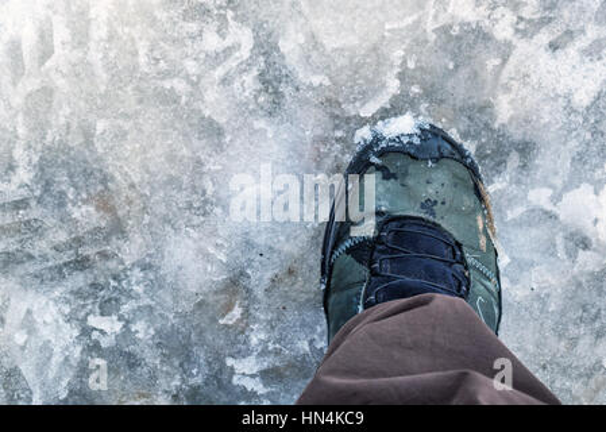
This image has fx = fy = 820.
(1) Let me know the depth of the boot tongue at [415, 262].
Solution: 53.6cm
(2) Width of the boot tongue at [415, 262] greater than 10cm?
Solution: Nope
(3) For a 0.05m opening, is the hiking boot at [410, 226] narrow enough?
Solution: Nope
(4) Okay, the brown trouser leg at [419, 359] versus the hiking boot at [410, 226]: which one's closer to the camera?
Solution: The brown trouser leg
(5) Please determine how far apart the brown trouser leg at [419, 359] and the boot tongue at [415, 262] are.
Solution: 12.2cm
